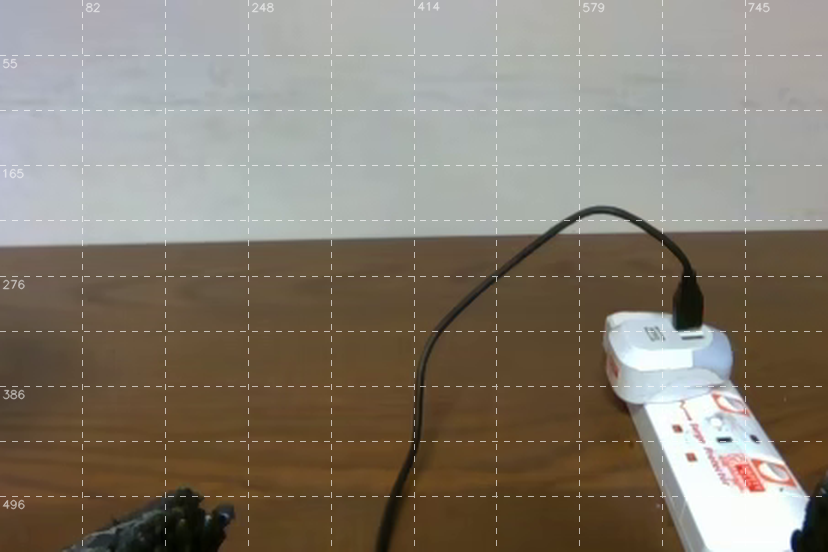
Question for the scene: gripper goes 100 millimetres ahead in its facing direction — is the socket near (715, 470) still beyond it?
Yes.
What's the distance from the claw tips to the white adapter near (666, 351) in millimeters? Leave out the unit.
264
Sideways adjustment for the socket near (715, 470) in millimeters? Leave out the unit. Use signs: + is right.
113
